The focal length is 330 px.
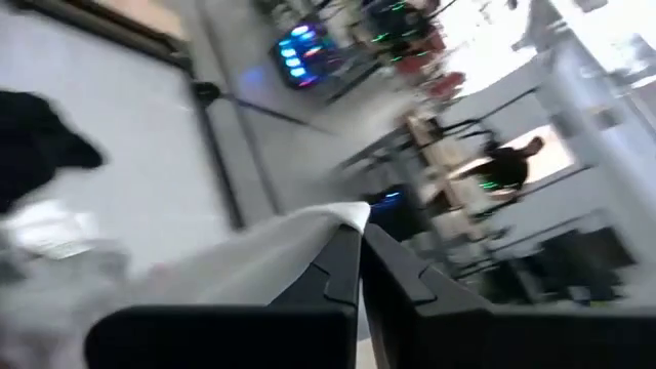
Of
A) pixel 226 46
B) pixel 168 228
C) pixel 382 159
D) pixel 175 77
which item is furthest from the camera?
pixel 382 159

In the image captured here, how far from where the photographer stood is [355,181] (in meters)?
3.583

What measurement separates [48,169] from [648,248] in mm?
4315

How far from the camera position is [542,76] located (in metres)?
3.477

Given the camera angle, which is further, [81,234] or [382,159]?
[382,159]

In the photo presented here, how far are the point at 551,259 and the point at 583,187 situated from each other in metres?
0.830

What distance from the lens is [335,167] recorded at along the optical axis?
11.081ft

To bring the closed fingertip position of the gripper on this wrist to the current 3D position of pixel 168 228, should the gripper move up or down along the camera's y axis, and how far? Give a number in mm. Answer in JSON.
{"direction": "down", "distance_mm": 48}

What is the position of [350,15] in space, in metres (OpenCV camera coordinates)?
(0.246, -1.730, 3.393)

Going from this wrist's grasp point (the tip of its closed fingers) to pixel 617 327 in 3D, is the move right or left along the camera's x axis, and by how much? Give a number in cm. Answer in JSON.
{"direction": "right", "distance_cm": 1.9}

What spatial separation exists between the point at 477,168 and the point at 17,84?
135.63 inches

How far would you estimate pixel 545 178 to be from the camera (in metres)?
3.373

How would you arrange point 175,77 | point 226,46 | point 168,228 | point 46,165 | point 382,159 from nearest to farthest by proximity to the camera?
point 46,165, point 168,228, point 175,77, point 226,46, point 382,159

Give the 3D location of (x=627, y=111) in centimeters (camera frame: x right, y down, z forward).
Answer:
(288.7, -70.6, 315.3)

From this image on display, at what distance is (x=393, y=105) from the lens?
13.403 ft

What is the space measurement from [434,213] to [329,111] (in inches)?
67.04

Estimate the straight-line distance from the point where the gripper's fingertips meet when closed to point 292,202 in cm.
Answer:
236.1

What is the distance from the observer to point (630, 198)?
3.142 metres

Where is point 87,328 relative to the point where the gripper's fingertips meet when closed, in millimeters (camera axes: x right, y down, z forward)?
(-253, 128, 227)

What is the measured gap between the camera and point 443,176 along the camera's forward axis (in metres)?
3.001

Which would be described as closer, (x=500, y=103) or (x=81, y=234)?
(x=81, y=234)

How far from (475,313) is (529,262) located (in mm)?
3710

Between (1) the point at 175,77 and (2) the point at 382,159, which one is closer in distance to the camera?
(1) the point at 175,77

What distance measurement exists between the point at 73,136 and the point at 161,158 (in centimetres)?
13.6

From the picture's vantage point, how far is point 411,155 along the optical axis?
3296 millimetres

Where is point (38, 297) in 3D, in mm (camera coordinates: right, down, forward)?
(-265, 104, 305)

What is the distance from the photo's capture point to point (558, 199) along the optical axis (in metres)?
3.350
